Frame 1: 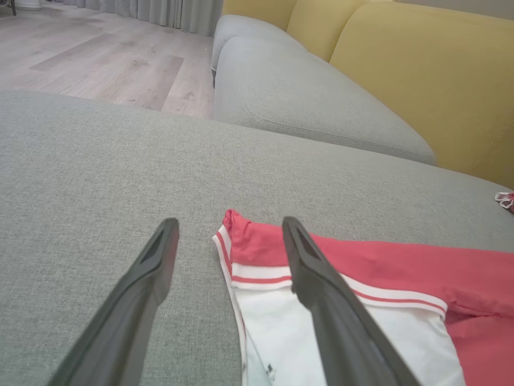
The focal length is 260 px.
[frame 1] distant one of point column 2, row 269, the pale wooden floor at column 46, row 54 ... The pale wooden floor at column 46, row 54
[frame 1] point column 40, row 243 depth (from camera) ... 16.6 centimeters
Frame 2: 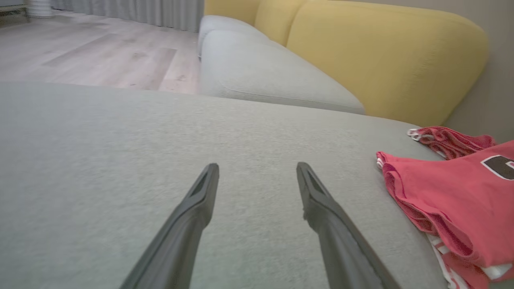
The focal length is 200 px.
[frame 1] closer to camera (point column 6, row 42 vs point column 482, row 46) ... Point column 482, row 46
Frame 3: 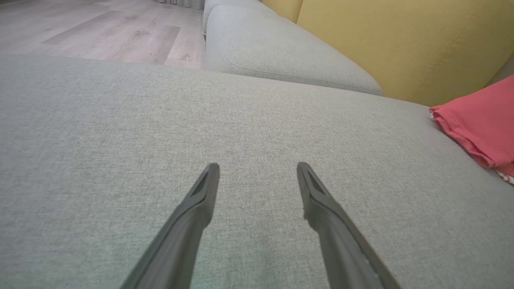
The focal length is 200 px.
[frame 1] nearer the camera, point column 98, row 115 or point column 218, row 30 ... Point column 98, row 115
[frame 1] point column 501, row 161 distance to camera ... 69.2 centimeters
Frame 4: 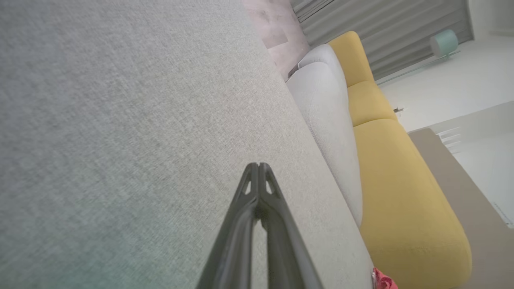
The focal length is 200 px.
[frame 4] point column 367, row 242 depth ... 77.7 centimeters
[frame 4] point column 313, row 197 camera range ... 29.4 centimeters
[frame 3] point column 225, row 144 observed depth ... 18.2 centimeters
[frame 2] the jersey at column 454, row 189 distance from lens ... 22.3 centimeters
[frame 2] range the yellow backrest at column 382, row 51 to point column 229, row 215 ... 84.5 centimeters
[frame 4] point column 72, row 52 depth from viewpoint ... 10.6 centimeters
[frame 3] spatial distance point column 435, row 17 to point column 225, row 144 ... 77.4 centimeters
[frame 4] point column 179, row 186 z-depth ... 13.5 centimeters
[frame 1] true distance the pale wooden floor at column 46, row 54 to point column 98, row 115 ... 171.8 centimeters
